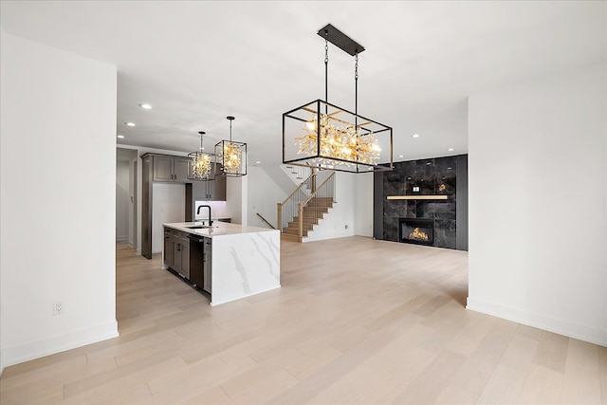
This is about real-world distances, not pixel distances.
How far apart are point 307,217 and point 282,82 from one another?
723cm

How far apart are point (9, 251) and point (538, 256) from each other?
514cm

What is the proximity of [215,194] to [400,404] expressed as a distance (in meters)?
6.98

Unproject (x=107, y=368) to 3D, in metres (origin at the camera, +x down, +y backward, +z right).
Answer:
(1.35, -2.24, -1.60)

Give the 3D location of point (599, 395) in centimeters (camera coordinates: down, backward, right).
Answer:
(138, -196, 211)

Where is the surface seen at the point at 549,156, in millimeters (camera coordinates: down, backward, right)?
(-498, -3012, 2693)

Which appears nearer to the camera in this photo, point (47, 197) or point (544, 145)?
point (47, 197)

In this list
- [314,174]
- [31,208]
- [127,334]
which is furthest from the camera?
[314,174]

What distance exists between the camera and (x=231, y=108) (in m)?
4.09

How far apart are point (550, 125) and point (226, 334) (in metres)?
4.13

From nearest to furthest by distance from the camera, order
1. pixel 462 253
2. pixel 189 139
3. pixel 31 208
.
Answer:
pixel 31 208 < pixel 189 139 < pixel 462 253

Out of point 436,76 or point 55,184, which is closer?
point 55,184

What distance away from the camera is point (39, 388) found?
6.59 feet

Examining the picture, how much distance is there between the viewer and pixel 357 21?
2.10 m

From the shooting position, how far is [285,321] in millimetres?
3152

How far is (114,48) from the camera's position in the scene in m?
2.50

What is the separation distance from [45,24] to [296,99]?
2474 millimetres

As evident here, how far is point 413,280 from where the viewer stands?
4766mm

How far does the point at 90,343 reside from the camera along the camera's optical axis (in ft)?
8.63

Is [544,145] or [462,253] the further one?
[462,253]

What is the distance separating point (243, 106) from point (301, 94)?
96 centimetres

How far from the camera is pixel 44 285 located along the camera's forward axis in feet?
8.02

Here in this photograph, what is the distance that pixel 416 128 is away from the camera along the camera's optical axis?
510cm
